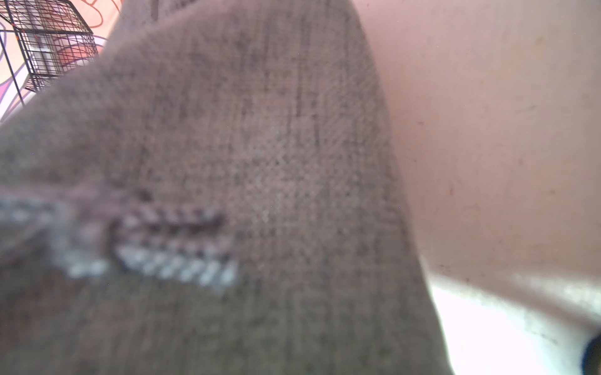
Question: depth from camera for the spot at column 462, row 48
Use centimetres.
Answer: Approximately 7.4 centimetres.

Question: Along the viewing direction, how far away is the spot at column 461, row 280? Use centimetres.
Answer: Approximately 9.3 centimetres.

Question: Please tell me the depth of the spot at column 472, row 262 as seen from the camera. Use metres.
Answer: Approximately 0.087 metres.

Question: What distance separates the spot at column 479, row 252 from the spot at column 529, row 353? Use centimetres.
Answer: Approximately 3.4 centimetres.

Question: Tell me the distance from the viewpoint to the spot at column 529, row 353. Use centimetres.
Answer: Approximately 7.5 centimetres.

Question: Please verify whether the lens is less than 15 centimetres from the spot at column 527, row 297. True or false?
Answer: True.

